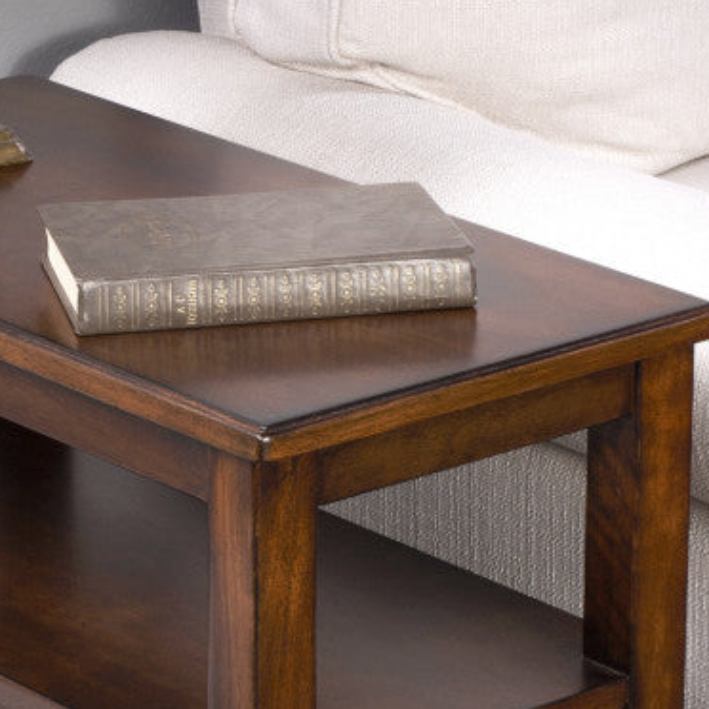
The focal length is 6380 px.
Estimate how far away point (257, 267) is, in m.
3.350
